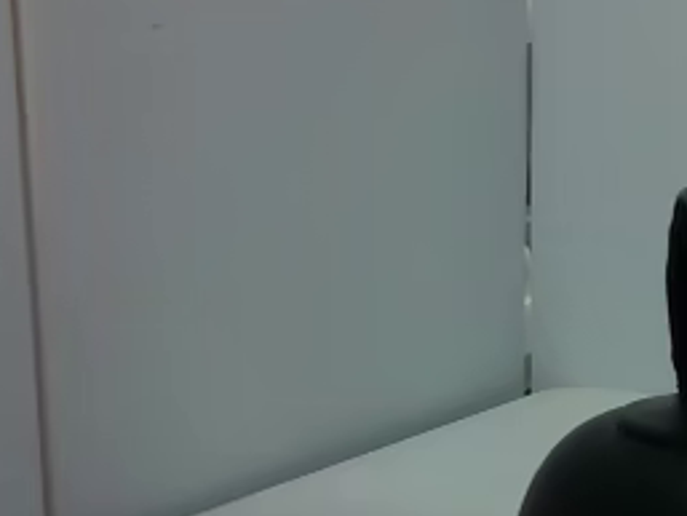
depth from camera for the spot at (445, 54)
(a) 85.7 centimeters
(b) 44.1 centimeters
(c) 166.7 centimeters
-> (a)
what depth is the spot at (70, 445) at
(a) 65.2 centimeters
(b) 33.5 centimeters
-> (a)
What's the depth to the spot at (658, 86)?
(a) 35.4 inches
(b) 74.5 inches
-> (a)
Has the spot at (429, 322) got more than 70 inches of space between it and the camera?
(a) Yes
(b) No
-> (b)
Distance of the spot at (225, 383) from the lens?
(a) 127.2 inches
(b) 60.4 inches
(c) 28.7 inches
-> (c)
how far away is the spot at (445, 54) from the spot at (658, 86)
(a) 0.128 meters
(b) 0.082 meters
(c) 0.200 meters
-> (a)
